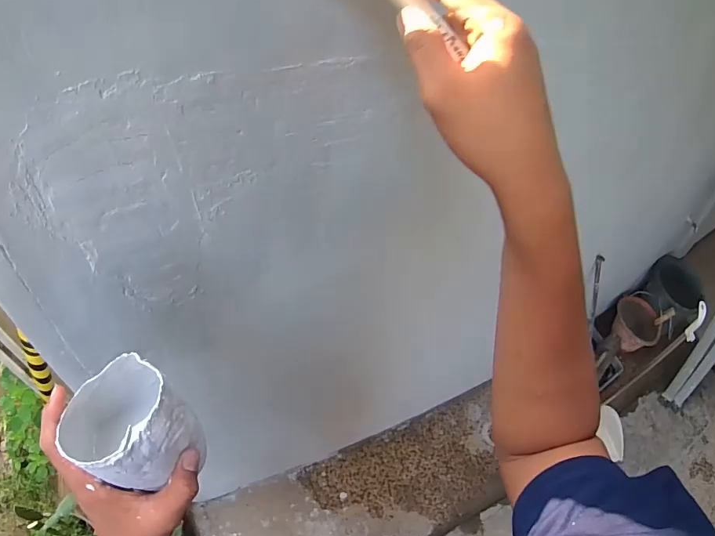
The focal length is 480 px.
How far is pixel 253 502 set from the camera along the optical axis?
1382 mm

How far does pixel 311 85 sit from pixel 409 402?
52.21 inches

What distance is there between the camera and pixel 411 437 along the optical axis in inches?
63.25

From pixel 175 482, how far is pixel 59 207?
10.19 inches

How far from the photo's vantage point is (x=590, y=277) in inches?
52.66

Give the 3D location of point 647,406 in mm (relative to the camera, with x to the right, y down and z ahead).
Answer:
(1296, 598, 1775)

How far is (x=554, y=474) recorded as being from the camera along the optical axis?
0.968 ft

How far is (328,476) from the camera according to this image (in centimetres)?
147.3

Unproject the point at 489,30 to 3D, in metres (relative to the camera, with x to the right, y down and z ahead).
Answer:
(0.076, -0.124, 0.230)

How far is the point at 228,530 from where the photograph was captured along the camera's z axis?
1314 mm

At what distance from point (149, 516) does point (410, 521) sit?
1.346 meters

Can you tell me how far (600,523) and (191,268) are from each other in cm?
47.2

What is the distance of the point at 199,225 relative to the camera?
1.585 ft

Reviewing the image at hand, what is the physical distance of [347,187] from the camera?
0.568 m

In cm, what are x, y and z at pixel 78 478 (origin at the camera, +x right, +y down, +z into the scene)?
(-19.4, 15.8, 28.3)

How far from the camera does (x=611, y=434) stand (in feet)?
5.391
